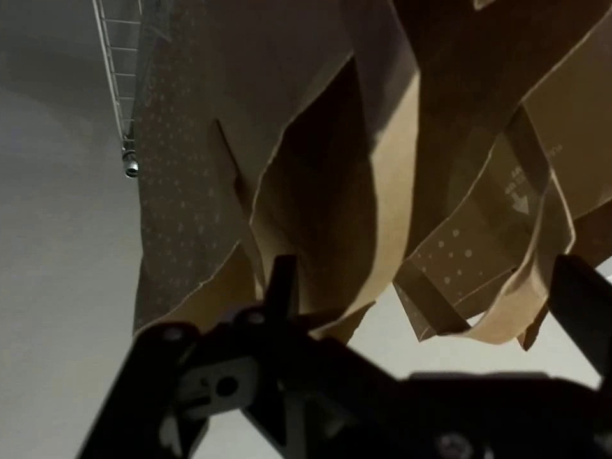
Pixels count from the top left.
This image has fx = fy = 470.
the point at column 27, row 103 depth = 81.7 cm.
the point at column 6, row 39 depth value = 91.4 cm.
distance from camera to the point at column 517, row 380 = 9.2 cm.
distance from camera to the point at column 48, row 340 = 56.4 cm.
